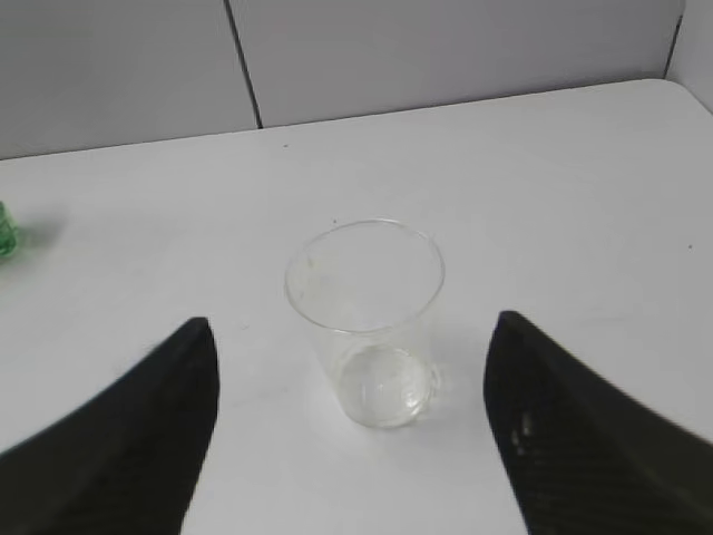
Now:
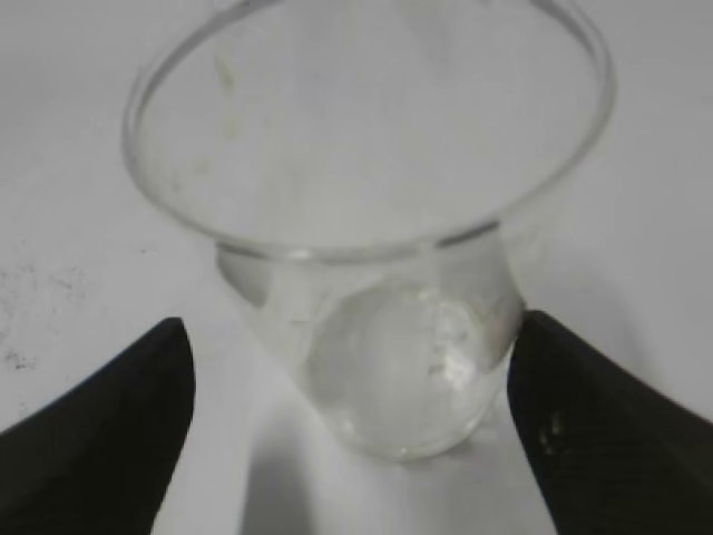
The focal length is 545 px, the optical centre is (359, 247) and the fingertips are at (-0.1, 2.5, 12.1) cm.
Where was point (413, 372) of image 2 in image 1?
[390, 386]
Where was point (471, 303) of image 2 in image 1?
[414, 354]
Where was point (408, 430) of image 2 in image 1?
[386, 413]
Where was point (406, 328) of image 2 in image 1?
[384, 368]
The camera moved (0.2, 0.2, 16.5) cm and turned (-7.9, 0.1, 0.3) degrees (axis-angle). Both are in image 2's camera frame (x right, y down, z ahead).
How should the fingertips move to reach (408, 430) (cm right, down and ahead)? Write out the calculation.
Match in image 1: (386, 413)
Lens distortion: small
Corrected for the turn = (386, 413) rotated by (7.9, -0.1, -0.3) degrees = (385, 334)
Parallax in y = 334 − 430 = -96 px
Pixels from centre = 334 − 247 = 87 px
Depth = (focal length × move down − pixels from centre × move ahead) ÷ parallax = (545 × 0.2 − 87 × 16.5) ÷ (-96) = (109 − 1435.5) ÷ (-96) = -1326.5 ÷ (-96) = 13.8 cm
Right of the camera = (x − centre x) × depth ÷ focal length = (408 − 359) × 13.8 ÷ 545 = 1.2 cm
Down from the camera = (y − centre y) × depth ÷ focal length = (430 − 247) × 13.8 ÷ 545 = 4.6 cm
From the fingertips = (right, down, depth) − fingertips = (1.2, 4.6, 13.8) − (-0.1, 2.5, 12.1) = (1.3, 2.1, 1.7) cm
Between the fingers? no
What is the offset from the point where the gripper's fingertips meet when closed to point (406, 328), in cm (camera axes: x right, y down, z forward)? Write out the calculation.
Match in image 1: (384, 368)
Lens distortion: small
Corrected for the turn = (384, 368) rotated by (7.9, -0.1, -0.3) degrees = (383, 291)
Parallax in y = 291 − 328 = -37 px
Pixels from centre = 291 − 247 = 44 px
Depth = (focal length × move down − pixels from centre × move ahead) ÷ parallax = (545 × 0.2 − 44 × 16.5) ÷ (-37) = (109 − 726) ÷ (-37) = -617 ÷ (-37) = 16.7 cm
Right of the camera = (x − centre x) × depth ÷ focal length = (406 − 359) × 16.7 ÷ 545 = 1.4 cm
Down from the camera = (y − centre y) × depth ÷ focal length = (328 − 247) × 16.7 ÷ 545 = 2.5 cm
From the fingertips = (right, down, depth) − fingertips = (1.4, 2.5, 16.7) − (-0.1, 2.5, 12.1) = (1.5, 0.0, 4.6) cm
Between the fingers? no
